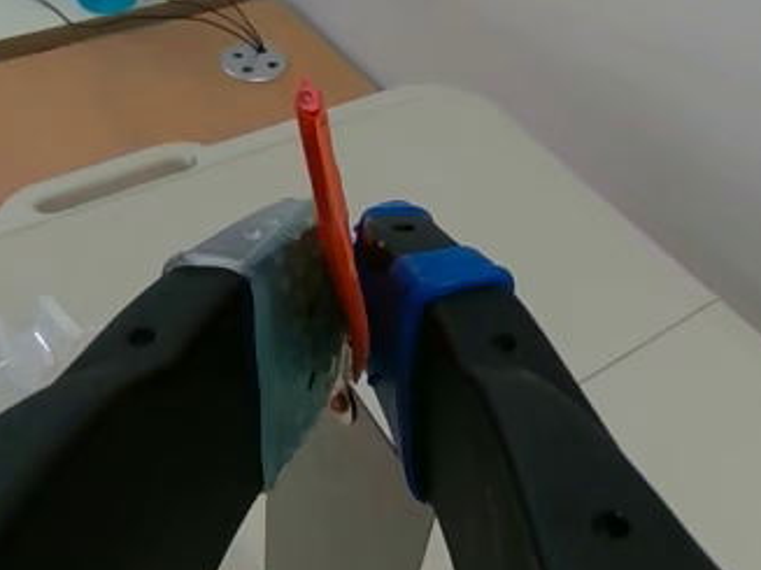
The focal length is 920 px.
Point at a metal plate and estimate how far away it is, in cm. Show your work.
Position in the image: (245, 63)
Edges: (222, 65), (287, 65)
Span in pixels = 287 - 222 = 65 px
Real span ≈ 7.3 cm
Depth = focal length × real span / span in pixels = 920 × 7.3 / 65 = 103.3 cm
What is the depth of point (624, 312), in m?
0.555
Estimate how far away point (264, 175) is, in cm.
59.6
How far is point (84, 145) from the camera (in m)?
0.907
